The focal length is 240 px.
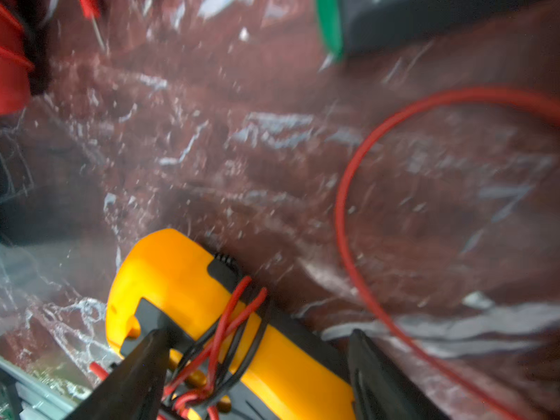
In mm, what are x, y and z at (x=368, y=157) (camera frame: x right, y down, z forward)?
(33, -19, 94)

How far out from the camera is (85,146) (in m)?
0.135

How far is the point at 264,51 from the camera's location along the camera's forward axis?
94mm

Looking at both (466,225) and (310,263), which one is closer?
(466,225)

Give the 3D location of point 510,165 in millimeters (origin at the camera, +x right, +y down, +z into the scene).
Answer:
(73, -13, 84)

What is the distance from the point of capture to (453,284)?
98 millimetres

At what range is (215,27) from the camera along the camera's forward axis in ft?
0.316

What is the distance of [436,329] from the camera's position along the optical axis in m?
0.104

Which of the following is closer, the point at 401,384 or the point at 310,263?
the point at 401,384

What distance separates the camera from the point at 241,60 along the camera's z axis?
9.7cm

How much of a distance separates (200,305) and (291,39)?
0.103 m

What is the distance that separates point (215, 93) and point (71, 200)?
135mm

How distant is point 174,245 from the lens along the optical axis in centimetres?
10.2

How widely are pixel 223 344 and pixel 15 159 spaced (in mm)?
211

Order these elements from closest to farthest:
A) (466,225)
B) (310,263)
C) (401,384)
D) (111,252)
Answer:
(401,384) < (466,225) < (310,263) < (111,252)

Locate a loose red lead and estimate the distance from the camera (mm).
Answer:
(346,178), 97 mm

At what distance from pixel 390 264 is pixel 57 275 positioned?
24.7 cm

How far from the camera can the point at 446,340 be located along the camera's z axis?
0.104 meters
